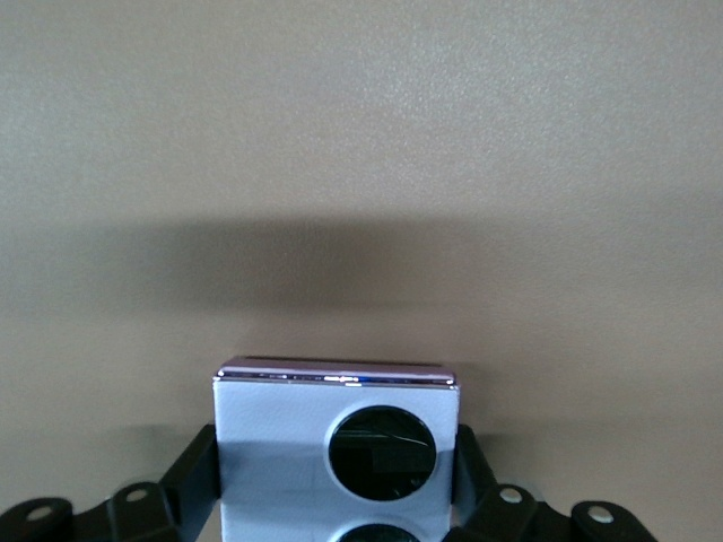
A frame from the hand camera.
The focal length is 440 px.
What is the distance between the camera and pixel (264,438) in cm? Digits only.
13.1
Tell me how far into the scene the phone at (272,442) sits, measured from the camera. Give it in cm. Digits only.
13.1
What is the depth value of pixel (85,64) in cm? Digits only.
12.2
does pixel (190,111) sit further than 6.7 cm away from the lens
yep
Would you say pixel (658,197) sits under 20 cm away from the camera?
yep
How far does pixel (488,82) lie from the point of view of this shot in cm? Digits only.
12.0
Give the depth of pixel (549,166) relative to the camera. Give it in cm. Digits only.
12.4
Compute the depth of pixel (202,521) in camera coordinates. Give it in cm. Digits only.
13.2
